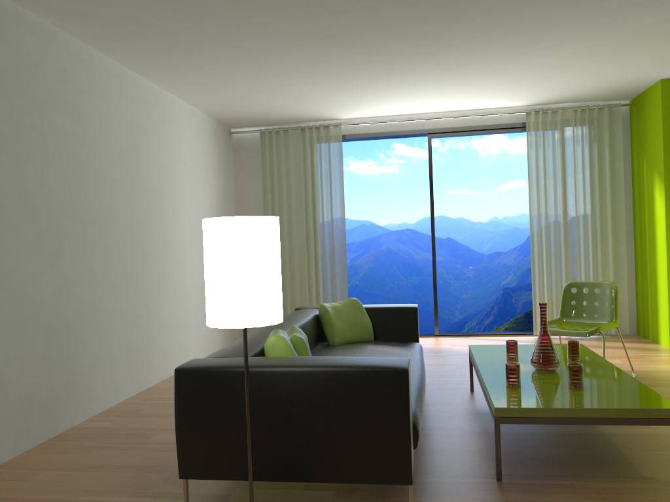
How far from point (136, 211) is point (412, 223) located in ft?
29.4

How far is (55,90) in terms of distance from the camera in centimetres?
377

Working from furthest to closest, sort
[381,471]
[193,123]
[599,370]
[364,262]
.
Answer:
1. [364,262]
2. [193,123]
3. [599,370]
4. [381,471]

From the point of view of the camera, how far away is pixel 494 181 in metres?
12.7

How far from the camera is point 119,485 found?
2827 mm

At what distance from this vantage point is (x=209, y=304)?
2106 mm

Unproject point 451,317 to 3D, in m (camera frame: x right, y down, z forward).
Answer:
(2.60, 1.49, 12.98)

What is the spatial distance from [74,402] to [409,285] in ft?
32.3

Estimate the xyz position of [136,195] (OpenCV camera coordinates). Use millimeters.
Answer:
(-1635, -461, 4777)

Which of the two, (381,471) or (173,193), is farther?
(173,193)

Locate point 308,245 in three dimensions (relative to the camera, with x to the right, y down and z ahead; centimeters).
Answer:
(-32, -7, 704)

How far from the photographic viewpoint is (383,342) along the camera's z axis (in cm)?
445

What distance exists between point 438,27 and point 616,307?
8.39 feet

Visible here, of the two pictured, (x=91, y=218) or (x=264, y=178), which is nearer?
(x=91, y=218)

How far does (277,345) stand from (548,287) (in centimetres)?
471

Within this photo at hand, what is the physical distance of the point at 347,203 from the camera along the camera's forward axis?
13062 mm

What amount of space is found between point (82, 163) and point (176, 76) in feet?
4.39

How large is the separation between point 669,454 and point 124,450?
2938mm

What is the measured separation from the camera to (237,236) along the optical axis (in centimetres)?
204

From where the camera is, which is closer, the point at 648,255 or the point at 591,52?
the point at 591,52

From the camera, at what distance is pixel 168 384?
498 cm

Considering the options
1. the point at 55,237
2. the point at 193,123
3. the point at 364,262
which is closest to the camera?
the point at 55,237

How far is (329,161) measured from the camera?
696 centimetres
